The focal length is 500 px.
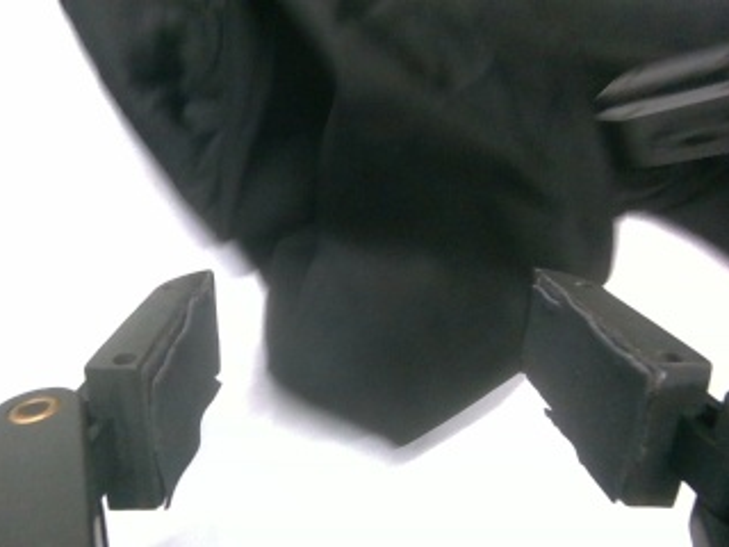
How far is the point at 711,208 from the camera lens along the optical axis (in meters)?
0.216

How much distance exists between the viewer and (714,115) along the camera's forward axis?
17.5cm

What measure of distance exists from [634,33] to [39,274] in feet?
0.965

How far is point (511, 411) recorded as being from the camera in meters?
0.145

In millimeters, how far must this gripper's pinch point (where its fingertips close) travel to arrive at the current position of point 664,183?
161

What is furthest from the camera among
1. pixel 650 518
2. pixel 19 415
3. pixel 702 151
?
pixel 702 151

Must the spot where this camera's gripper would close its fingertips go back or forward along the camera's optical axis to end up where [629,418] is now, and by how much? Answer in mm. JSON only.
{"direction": "back", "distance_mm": 40}

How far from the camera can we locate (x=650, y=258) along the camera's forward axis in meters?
0.201

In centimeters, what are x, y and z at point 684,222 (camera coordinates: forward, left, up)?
(21.5, -13.2, 2.1)

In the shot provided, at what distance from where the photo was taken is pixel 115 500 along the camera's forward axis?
6.7 centimetres

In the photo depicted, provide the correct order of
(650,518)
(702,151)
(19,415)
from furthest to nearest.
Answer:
1. (702,151)
2. (650,518)
3. (19,415)

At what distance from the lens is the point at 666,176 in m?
0.209

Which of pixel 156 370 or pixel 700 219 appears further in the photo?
pixel 700 219

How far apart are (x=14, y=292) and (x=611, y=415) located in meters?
0.144

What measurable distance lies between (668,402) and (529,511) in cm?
8.1

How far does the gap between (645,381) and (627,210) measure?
0.522 feet

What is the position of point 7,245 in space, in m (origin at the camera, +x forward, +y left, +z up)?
(0.134, 0.103, 0.008)

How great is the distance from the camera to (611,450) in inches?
3.04

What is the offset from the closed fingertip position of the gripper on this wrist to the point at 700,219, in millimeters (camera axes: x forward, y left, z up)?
(101, -138, 30)

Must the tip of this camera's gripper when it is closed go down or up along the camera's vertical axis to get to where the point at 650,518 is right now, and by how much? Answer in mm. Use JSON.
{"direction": "down", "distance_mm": 59}

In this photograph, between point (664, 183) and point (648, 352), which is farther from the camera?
point (664, 183)

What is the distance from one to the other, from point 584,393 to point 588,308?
14 mm

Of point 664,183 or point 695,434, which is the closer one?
point 695,434

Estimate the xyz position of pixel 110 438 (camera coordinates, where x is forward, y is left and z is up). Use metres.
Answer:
(0.065, 0.035, -0.023)

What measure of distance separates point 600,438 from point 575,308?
0.83 inches

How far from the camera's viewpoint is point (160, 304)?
8.3 cm

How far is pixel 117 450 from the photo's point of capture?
0.066 meters
